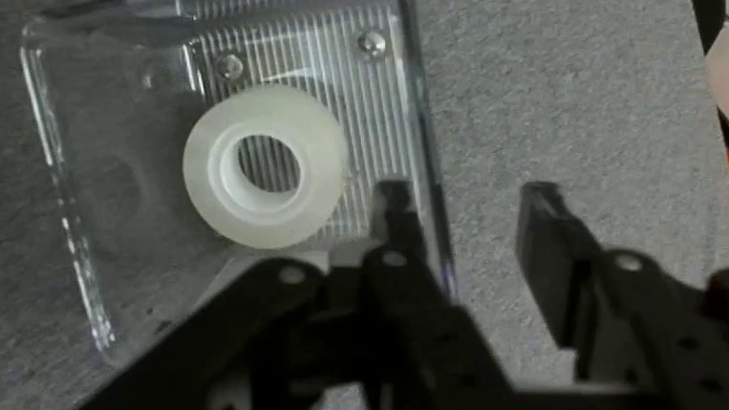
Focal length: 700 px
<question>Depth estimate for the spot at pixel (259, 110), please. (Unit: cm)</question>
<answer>Estimated at 22.4 cm.</answer>
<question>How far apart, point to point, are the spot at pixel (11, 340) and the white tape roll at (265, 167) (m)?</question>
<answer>roughly 0.095 m</answer>
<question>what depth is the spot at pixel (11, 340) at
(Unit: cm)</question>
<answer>Somewhere near 22.0 cm.</answer>
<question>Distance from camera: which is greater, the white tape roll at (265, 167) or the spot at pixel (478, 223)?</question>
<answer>The spot at pixel (478, 223) is the more distant one.</answer>
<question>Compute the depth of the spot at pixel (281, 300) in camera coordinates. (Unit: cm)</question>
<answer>Somewhere near 11.4 cm.</answer>
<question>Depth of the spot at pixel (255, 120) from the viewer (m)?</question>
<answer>The camera is 0.223 m from the spot at pixel (255, 120).</answer>
